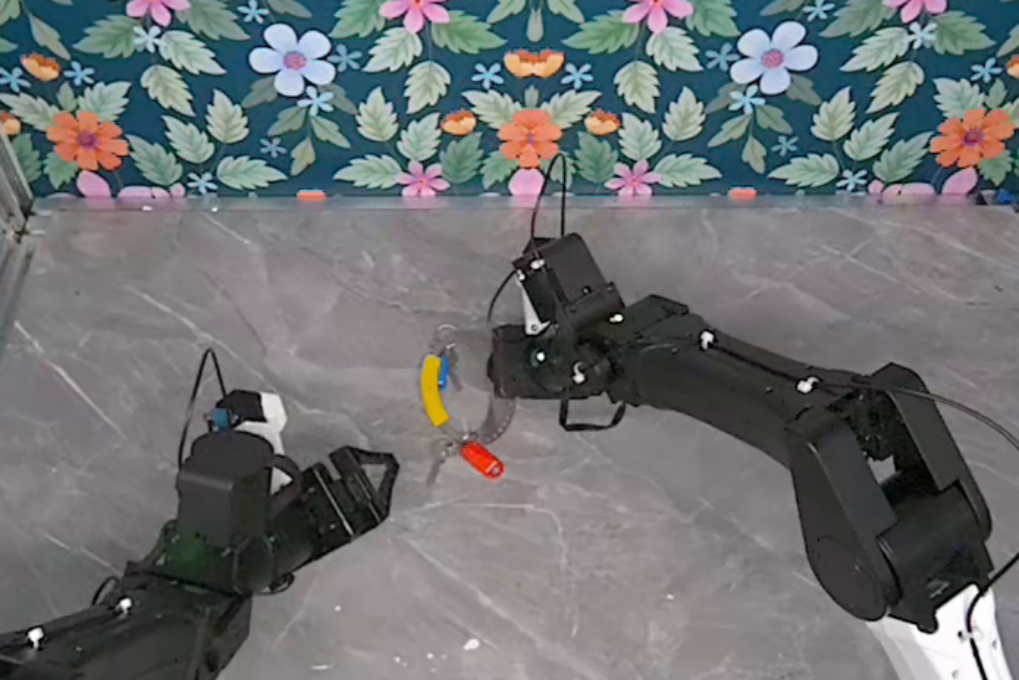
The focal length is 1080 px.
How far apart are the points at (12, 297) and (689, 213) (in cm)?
75.8
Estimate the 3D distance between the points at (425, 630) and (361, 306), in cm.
36.6
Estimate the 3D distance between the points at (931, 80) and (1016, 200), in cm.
21.7
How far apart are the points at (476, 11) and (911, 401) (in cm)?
62.0
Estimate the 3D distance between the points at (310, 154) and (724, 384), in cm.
65.9
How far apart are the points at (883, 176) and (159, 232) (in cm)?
83.3
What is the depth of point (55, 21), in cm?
108.0
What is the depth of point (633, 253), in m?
1.22
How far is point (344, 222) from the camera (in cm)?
122.1
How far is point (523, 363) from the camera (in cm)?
96.4
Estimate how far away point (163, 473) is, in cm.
101.4
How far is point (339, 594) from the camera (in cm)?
93.9
